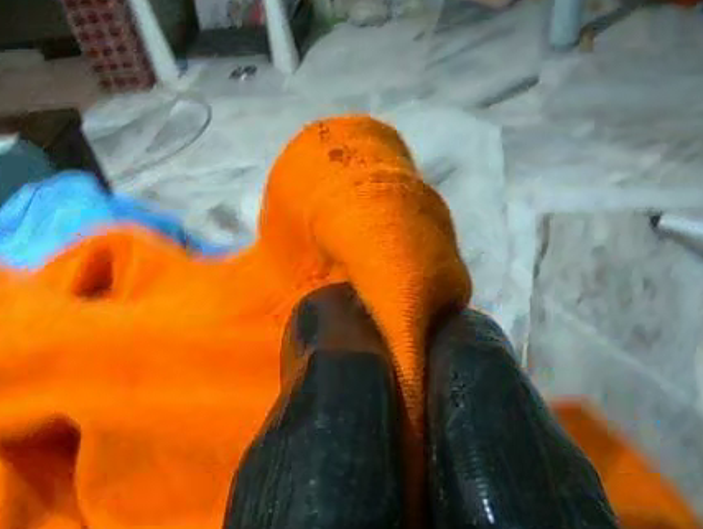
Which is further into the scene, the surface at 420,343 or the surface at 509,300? the surface at 509,300
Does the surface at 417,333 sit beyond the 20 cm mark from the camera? no
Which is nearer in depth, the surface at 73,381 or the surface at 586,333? the surface at 73,381
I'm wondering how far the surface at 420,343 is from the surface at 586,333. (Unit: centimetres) 103.4 cm
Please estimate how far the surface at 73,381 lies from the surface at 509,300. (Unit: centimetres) 103.5 cm
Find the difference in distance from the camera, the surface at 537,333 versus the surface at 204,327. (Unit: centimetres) 92.5 cm
